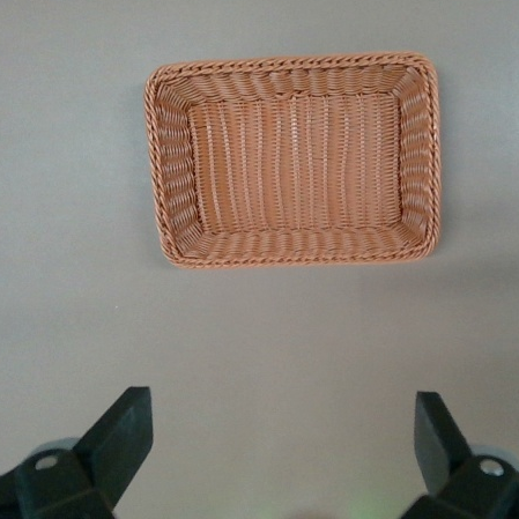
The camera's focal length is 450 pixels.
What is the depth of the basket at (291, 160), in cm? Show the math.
Physical span: about 34.2 cm
Edges: (152, 167), (438, 155)
Span in pixels = sqrt((438 - 152)^2 + (167 - 155)^2) = 286 px
Distance from the camera = focal length * physical span / span in pixels = 450 * 34.2 / 286 = 53.8 cm
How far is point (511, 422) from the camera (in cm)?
65.1
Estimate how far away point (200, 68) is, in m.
0.520
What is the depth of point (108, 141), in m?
0.593
